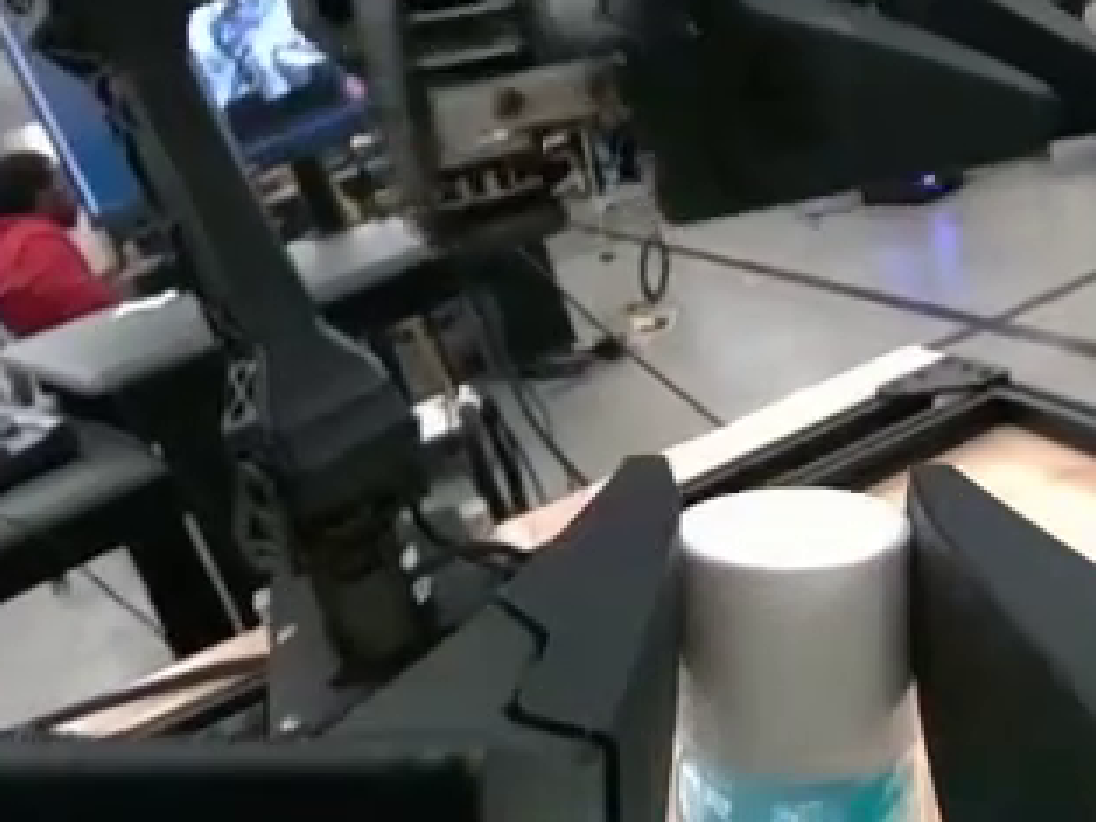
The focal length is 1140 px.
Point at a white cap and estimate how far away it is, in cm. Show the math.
Pixel: (796, 554)
Edge pixels: (794, 491), (794, 778)
Apparent size = 778 - 491 = 287 px
True size: about 2.5 cm
Depth = focal length * true size / apparent size = 1140 * 2.5 / 287 = 9.9 cm
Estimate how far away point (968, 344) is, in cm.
326.7
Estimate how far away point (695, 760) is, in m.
0.101
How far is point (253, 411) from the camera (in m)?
0.525
